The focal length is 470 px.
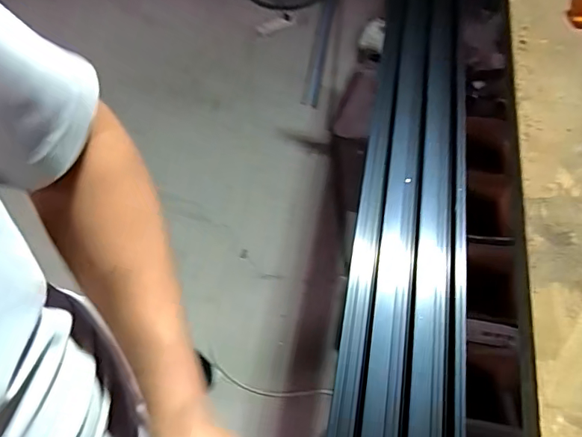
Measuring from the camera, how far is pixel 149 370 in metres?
0.34

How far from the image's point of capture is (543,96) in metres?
0.73

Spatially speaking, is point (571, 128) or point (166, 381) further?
point (571, 128)

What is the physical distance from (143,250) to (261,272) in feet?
4.02

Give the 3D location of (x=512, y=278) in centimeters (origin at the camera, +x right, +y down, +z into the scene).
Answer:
(50.1, 13.7, 101.8)

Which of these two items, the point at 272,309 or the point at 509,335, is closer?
the point at 509,335

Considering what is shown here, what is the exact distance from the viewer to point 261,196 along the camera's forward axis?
180.2cm

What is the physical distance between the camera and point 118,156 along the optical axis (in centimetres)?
36.8

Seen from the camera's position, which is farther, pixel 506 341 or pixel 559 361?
pixel 506 341

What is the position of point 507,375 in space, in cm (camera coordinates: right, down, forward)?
(49.0, 35.5, 100.6)

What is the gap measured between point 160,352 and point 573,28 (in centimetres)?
89.6

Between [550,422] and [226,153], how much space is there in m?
1.58

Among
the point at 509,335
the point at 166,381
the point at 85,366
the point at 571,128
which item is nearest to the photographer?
the point at 166,381

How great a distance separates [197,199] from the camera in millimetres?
1749

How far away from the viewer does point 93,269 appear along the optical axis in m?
0.38

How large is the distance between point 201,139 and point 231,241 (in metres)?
0.46

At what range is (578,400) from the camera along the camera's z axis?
476mm

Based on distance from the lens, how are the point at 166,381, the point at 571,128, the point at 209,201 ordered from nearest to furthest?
the point at 166,381
the point at 571,128
the point at 209,201

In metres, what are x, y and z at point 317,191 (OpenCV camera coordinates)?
(0.105, -0.100, 1.837)

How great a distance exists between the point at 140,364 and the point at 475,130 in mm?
1199

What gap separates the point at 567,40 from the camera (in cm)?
81.8

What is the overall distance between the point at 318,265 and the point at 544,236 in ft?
3.44

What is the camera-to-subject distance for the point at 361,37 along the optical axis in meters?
1.93
